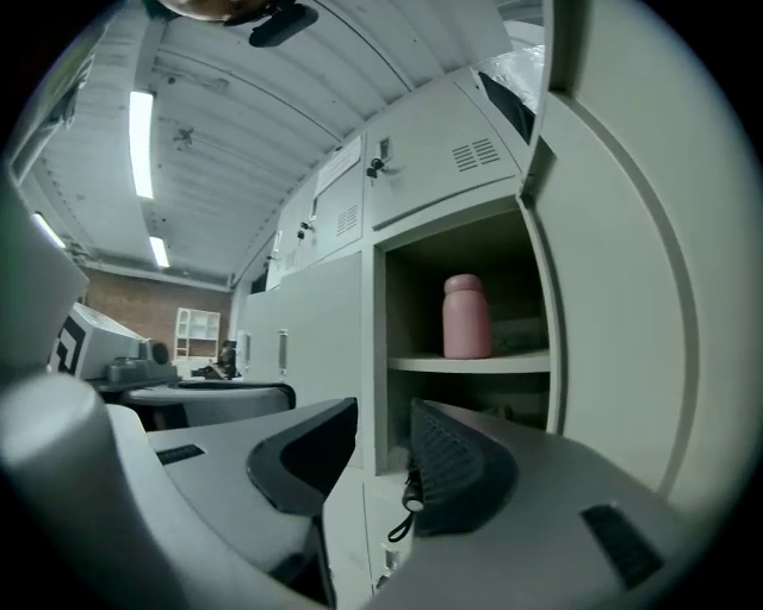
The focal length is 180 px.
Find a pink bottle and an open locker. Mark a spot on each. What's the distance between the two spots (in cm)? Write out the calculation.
Pink bottle: at (467, 316), depth ≈ 26.1 cm
Open locker: at (459, 363), depth ≈ 25.3 cm
Gap in the image plane ≈ 7.3 cm
Depth gap = 26.1 − 25.3 = 0.8 cm
Straight-line distance = √(gap in the image plane² + depth gap²) = √(7.3² + 0.8²) = 7.3 cm
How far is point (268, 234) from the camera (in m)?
2.148
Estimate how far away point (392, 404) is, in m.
0.353
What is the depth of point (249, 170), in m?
1.308
